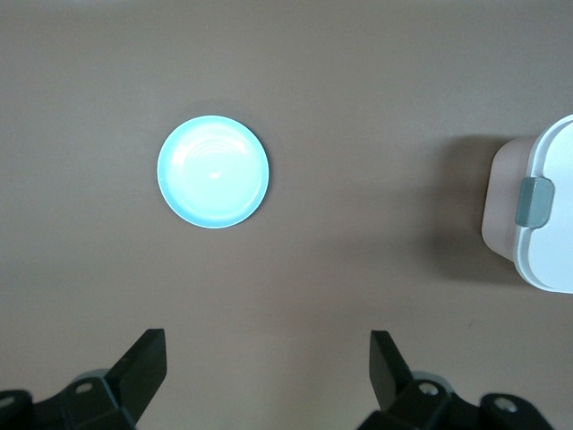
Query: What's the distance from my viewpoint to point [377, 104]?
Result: It's 56.9 centimeters away.
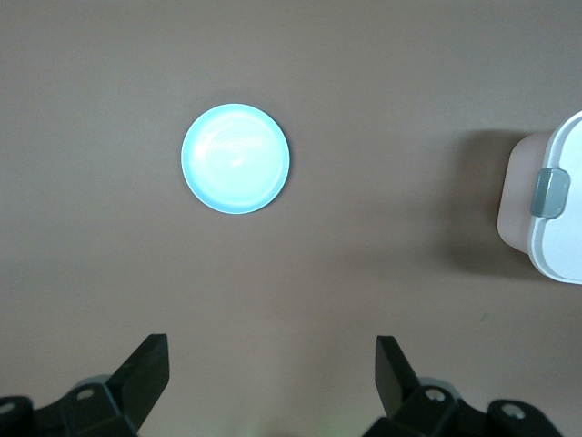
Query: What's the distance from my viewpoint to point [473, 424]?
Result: It's 9.9 centimeters away.
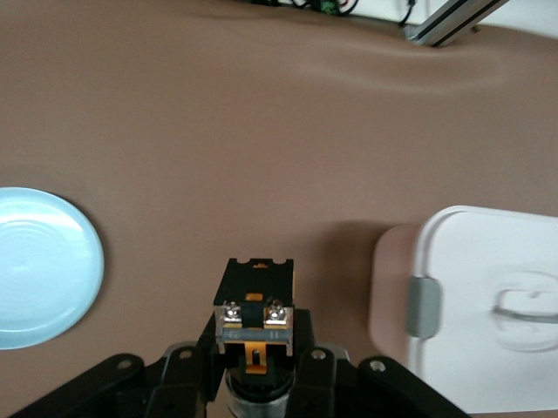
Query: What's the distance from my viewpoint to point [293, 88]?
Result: It's 49.8 centimeters away.
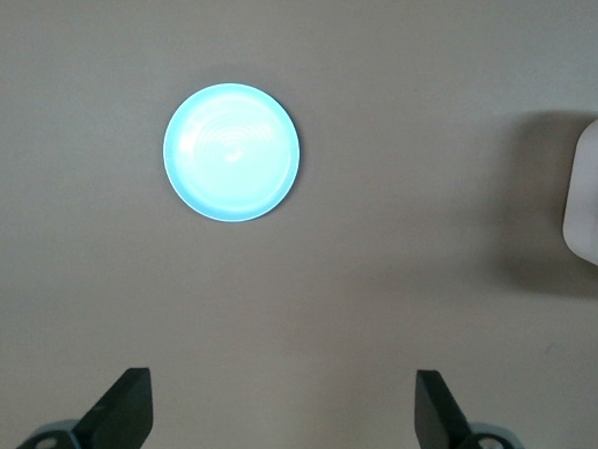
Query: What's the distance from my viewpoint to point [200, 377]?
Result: It's 67.3 centimeters away.
